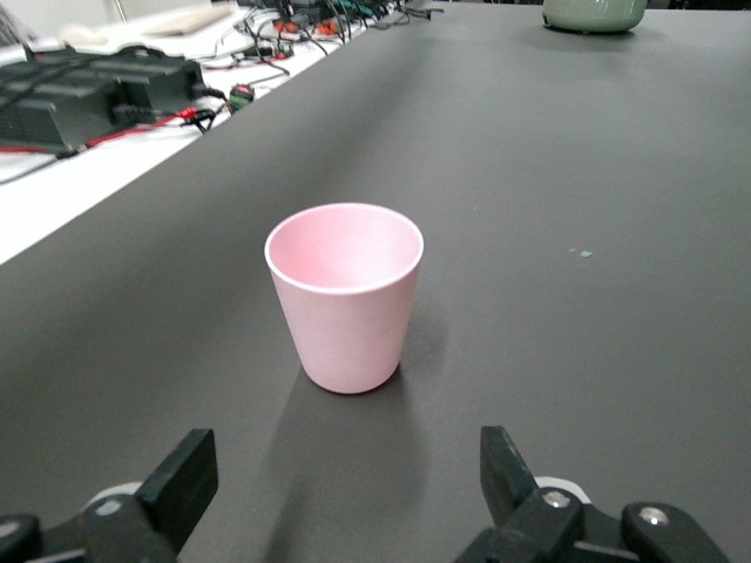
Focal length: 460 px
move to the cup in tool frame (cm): 0.5 left, 5.6 up and 3.3 forward
